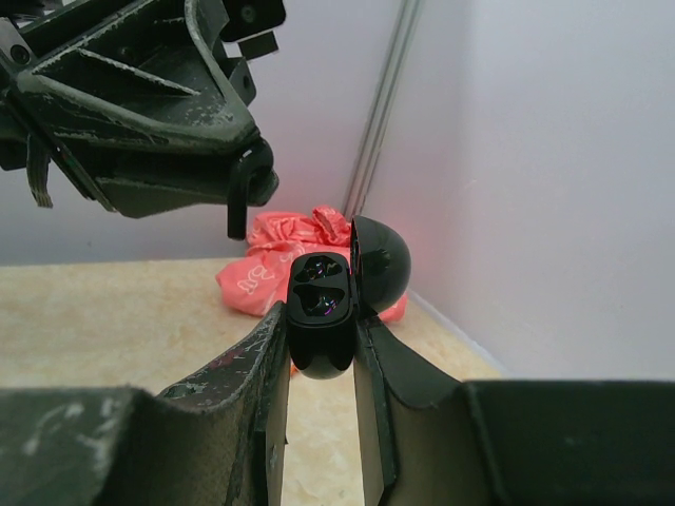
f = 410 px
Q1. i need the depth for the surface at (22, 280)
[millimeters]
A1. Approx. 550 mm.

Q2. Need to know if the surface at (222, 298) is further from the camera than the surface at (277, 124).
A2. No.

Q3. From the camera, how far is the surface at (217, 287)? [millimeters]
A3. Approx. 664 mm.

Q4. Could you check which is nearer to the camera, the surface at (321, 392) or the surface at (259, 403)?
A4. The surface at (259, 403).

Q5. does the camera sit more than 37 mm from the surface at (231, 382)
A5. Yes.

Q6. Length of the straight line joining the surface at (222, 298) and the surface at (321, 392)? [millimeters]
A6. Approx. 194 mm.

